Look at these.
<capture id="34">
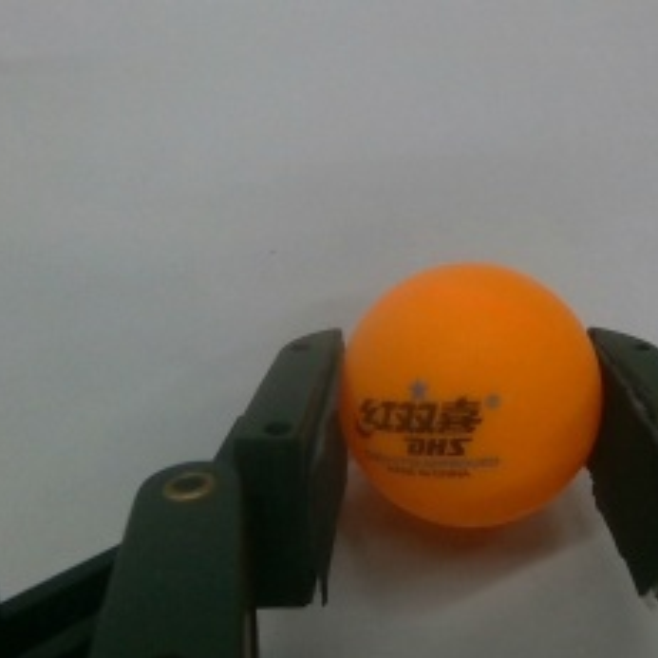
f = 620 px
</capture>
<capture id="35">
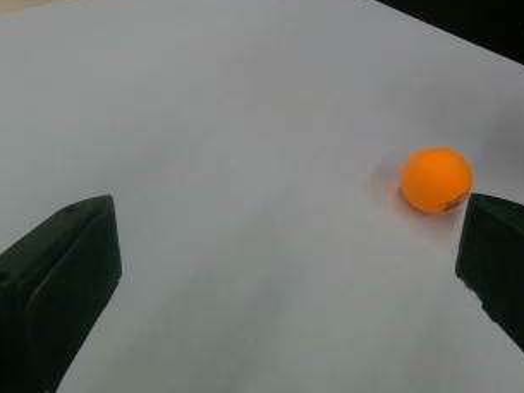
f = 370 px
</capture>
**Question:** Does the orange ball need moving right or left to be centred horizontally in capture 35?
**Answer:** left

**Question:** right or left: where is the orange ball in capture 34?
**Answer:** right

